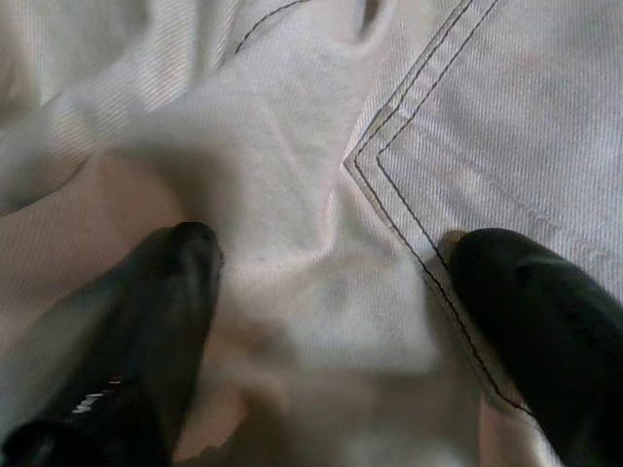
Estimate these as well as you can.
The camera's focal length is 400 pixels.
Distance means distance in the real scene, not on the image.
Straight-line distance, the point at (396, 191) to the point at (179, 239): 2 in.
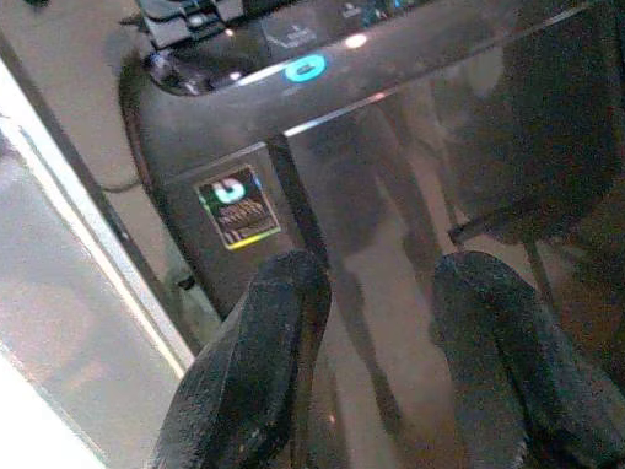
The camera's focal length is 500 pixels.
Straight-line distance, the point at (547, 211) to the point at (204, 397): 16 in.
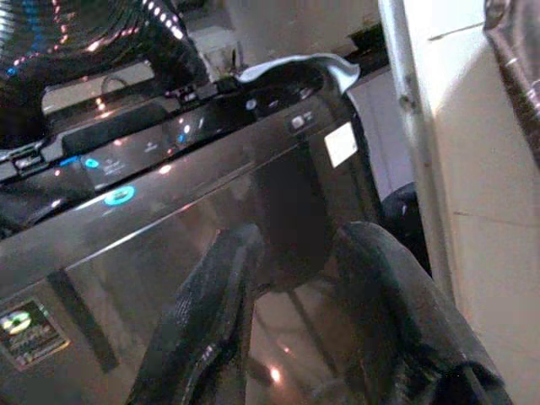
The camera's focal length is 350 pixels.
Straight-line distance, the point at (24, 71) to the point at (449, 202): 27 in.
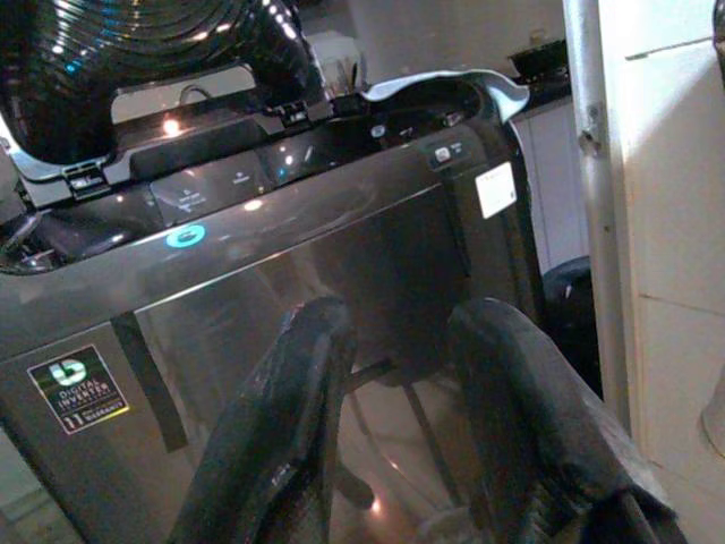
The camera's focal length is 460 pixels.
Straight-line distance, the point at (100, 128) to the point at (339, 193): 17 in.
